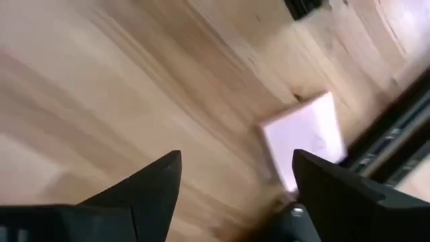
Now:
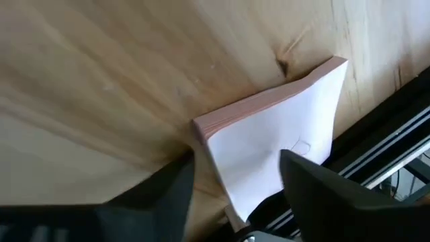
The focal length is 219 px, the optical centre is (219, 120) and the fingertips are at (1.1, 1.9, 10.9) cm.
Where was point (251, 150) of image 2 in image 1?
[289, 141]
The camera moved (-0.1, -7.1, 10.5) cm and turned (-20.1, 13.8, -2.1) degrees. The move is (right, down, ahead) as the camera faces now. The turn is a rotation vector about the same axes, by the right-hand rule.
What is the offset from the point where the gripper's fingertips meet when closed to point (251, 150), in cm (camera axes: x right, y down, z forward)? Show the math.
In image 1: (289, 141)
Lens distortion: small
With the camera's turn undone = (289, 141) rotated by (20.1, -13.8, 2.1) degrees = (235, 65)
Disparity in y = 65 - 150 = -85 px
Pixels from centre = 65 - 120 = -55 px
Depth = (focal length · move down - pixels from centre · move ahead) / disparity = (219 · (-7.1) - (-55) · 10.5) / (-85) = (-1554.9 - (-577.5)) / (-85) = -977.4 / (-85) = 11.5 cm
Right of the camera = (x - centre x) · depth / focal length = (251 - 219) · 11.5 / 219 = 1.7 cm
Down from the camera = (y - centre y) · depth / focal length = (150 - 120) · 11.5 / 219 = 1.6 cm
Offset = (right, down, depth) - fingertips = (1.7, 1.6, 11.5) - (1.1, 1.9, 10.9) = (0.6, -0.3, 0.6) cm
Is that point where the fingertips would close? maybe
